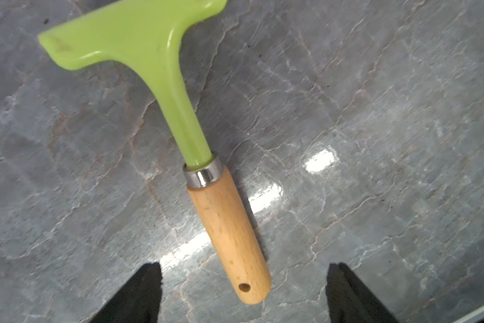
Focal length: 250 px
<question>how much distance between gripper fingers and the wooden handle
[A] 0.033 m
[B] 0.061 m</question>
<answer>[A] 0.033 m</answer>
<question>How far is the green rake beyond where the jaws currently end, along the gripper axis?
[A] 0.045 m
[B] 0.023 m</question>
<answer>[A] 0.045 m</answer>
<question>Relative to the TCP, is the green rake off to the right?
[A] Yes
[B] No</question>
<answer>[B] No</answer>
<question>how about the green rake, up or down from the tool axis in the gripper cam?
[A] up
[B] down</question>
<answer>[A] up</answer>
